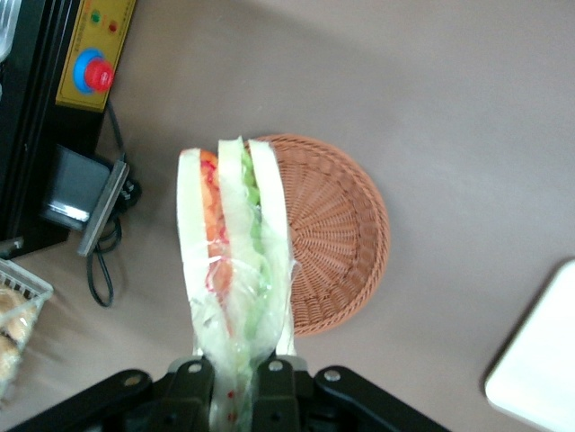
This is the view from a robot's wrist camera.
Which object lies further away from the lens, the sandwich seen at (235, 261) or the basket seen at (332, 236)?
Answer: the basket
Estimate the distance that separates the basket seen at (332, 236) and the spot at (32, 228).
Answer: 0.432m or so.
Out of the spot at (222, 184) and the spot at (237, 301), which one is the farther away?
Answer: The spot at (222, 184) is the more distant one.
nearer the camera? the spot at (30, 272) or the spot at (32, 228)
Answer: Pretty sure it's the spot at (32, 228).
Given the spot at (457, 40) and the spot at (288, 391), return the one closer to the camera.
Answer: The spot at (288, 391) is nearer.
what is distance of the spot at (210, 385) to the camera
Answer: It's roughly 0.109m from the lens.
